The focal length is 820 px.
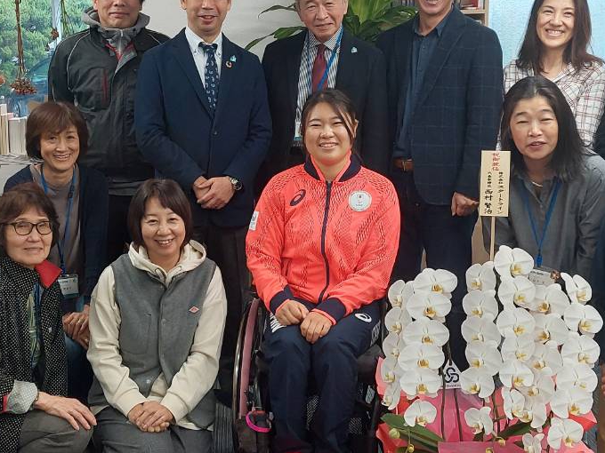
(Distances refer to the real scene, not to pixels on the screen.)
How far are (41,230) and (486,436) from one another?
1486mm

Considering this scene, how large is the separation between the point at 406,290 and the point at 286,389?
64 centimetres

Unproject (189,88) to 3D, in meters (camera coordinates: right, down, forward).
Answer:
(-0.44, -0.53, 3.11)

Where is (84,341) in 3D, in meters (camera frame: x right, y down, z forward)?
(-0.77, 0.41, 2.84)

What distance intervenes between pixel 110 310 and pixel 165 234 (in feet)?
1.07

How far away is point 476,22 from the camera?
3.10 meters

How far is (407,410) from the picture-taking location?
215 centimetres

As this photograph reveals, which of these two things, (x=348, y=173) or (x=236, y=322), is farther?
(x=236, y=322)

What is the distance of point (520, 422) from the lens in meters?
2.25

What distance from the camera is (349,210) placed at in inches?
110

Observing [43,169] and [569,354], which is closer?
[569,354]

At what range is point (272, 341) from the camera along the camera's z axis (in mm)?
2612

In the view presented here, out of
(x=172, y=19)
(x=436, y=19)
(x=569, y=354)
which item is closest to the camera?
(x=569, y=354)

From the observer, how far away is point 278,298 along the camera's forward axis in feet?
8.85

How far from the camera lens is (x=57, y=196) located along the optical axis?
9.74 feet

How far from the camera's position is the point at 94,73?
3.25m

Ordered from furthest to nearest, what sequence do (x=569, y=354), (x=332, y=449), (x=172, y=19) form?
1. (x=172, y=19)
2. (x=332, y=449)
3. (x=569, y=354)

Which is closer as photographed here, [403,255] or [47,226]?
[47,226]

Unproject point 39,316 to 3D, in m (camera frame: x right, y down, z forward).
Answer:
(-0.87, 0.30, 2.63)

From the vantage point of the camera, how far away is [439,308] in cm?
213

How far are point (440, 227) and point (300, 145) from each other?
0.63m

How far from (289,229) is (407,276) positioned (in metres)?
0.77

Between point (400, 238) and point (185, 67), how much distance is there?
110 centimetres
